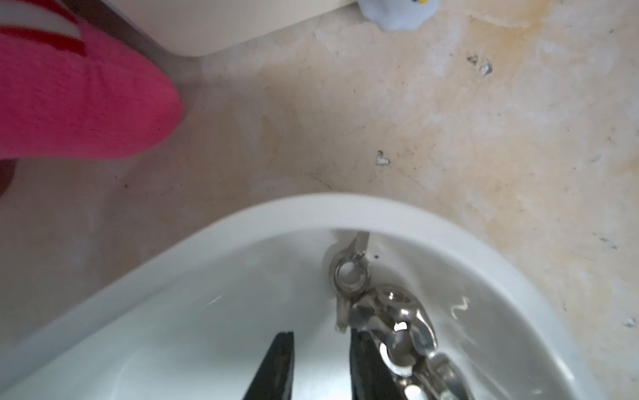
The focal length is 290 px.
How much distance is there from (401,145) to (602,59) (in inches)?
3.45

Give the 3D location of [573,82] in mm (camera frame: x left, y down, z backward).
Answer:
(-103, -44, -109)

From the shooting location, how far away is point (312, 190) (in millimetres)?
116

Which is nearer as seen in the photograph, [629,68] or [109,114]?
[109,114]

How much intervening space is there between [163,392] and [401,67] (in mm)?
155

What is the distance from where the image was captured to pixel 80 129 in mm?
80

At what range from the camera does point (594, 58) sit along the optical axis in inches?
4.26

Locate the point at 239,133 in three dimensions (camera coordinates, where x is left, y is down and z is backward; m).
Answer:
(0.032, -0.026, -0.116)

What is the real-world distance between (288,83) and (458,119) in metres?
0.070

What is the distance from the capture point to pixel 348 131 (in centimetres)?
11.4

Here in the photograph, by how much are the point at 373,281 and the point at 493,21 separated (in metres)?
0.109

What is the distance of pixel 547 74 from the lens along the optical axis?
4.30 inches

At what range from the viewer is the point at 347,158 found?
0.115 m

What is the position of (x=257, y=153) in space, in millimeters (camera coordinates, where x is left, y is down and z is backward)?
(25, -18, -116)

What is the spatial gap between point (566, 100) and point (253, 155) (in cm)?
12.9

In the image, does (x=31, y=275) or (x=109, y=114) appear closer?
(x=109, y=114)

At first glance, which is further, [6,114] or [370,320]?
[370,320]

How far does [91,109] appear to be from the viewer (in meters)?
0.079

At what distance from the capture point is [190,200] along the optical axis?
0.388 ft

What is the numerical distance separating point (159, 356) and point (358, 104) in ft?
0.407

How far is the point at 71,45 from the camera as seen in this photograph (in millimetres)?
73
